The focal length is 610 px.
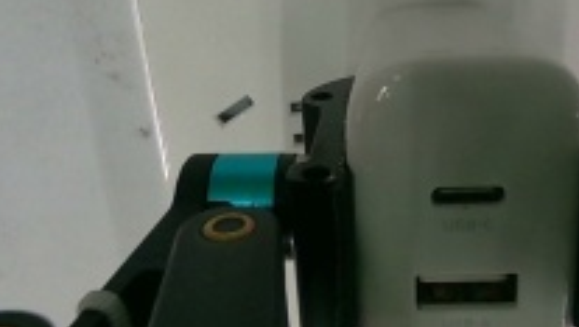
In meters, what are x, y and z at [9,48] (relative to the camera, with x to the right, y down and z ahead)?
(-0.062, -0.026, 0.147)

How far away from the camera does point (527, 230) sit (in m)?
0.08

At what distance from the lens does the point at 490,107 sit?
7.5 cm

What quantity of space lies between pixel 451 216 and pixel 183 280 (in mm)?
35

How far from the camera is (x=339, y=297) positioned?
0.09 m

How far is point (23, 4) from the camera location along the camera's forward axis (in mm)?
143

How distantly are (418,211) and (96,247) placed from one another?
0.353 feet

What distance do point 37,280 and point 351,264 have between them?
0.11 meters

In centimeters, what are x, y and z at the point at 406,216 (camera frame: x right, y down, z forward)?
(1.6, 0.7, 8.0)

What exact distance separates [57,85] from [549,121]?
115 mm

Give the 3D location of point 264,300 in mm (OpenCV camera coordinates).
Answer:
(-2, 14, 64)

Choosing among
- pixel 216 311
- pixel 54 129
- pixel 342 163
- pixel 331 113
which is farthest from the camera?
pixel 54 129

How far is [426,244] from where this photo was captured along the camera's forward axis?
81 mm

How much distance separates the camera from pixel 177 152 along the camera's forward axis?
123 millimetres

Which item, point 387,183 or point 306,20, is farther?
point 306,20

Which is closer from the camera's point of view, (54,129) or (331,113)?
(331,113)

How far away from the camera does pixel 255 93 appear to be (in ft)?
0.39

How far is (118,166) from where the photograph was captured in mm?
156

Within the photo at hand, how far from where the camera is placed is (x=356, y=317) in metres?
0.09

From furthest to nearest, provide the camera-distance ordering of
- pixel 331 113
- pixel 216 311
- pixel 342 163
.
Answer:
pixel 331 113
pixel 342 163
pixel 216 311

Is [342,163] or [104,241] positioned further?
[104,241]

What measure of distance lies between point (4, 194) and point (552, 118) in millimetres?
134

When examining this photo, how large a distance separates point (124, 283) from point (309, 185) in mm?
25
